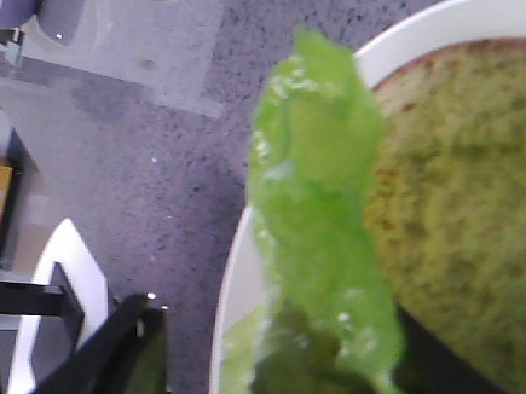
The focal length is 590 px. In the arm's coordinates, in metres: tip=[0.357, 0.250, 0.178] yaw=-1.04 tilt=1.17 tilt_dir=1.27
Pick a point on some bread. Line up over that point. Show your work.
Bread: at (500, 207)
Going straight down, the gripper lands at: (256, 335)
Error right in the picture ~ 0.023 m
Error up in the picture ~ 0.028 m
Picture right, in the arm's axes = (cos(yaw), sin(yaw)) = (cos(-1.04), sin(-1.04)) = (0.506, -0.862)
Picture up, in the arm's axes = (-sin(yaw), cos(yaw)) = (0.862, 0.506)
Move = error right * picture right + error up * picture up = 0.023 * (0.506, -0.862) + 0.028 * (0.862, 0.506) = (0.036, -0.006) m
Target = tip + move = (0.357, 0.250) + (0.036, -0.006) = (0.393, 0.244) m
Length of the move = sqrt(0.036**2 + (-0.006)**2) = 0.036 m
Already lined up (within 0.02 m)? 0.036 >= 0.02, so no
